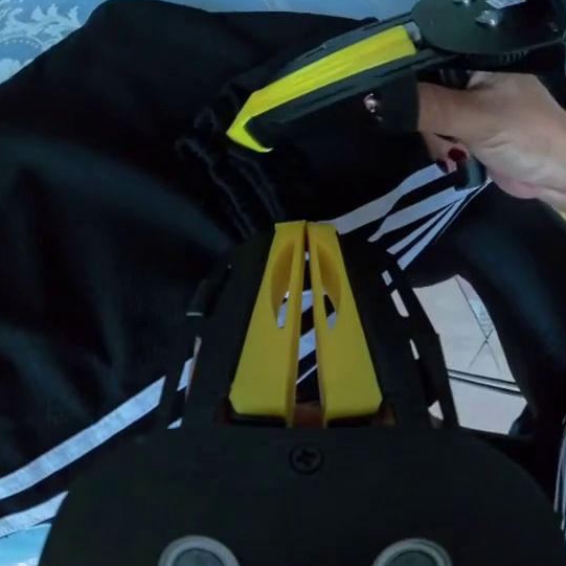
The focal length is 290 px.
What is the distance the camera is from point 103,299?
16.8cm

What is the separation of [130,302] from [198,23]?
9.26 inches

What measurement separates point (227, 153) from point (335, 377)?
0.173 m

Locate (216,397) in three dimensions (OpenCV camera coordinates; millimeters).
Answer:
(-16, 28, 68)

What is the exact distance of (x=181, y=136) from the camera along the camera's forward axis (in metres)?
0.186

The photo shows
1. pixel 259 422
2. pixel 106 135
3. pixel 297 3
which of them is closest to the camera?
pixel 259 422

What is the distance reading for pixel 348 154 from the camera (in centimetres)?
21.8

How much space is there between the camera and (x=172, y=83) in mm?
185

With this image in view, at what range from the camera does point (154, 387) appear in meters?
0.171

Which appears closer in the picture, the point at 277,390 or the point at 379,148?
the point at 277,390

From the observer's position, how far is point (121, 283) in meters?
0.172

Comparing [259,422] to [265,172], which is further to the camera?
[265,172]

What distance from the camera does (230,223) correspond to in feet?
0.646

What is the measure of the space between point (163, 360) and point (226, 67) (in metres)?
0.229

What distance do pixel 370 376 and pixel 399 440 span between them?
0.020 meters

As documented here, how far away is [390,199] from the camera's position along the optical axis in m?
0.222

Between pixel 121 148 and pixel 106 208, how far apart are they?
0.043m

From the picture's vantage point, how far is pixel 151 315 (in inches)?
6.97

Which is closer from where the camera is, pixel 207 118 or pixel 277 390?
pixel 277 390

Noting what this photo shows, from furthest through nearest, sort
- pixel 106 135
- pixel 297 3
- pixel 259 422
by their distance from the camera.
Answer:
1. pixel 297 3
2. pixel 106 135
3. pixel 259 422

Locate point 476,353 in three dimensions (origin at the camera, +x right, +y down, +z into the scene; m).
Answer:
(0.864, 0.347, 1.144)

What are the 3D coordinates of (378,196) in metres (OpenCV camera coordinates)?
(0.076, -0.068, 0.218)
